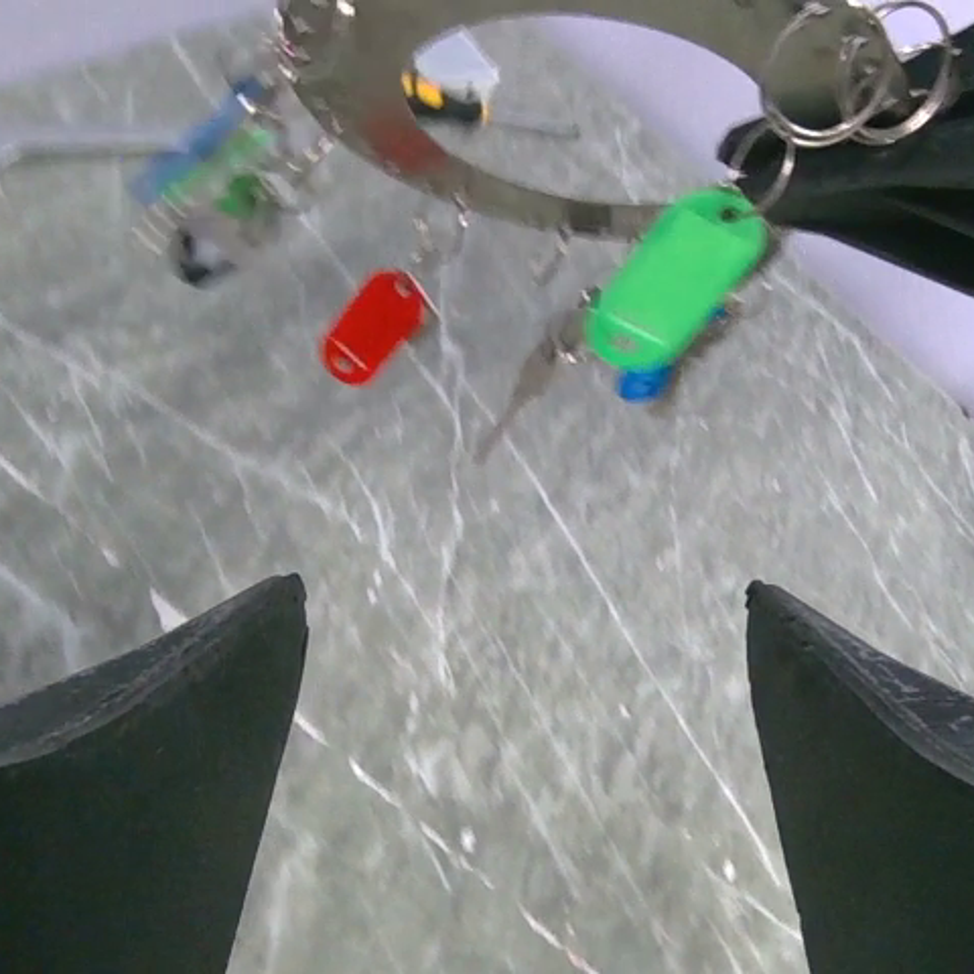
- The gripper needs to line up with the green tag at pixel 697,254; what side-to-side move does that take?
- 3.3 cm right
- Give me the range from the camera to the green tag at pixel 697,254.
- Approx. 17.7 cm
